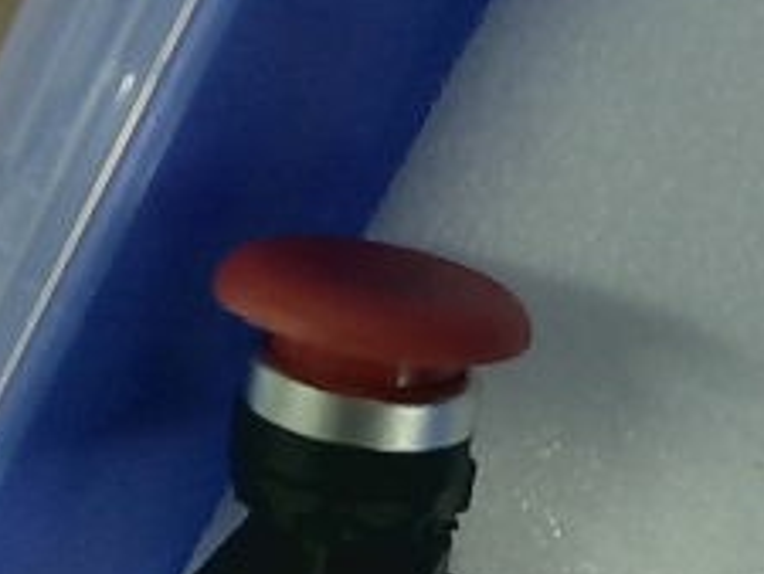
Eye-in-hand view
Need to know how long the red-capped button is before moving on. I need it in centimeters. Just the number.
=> 3.6
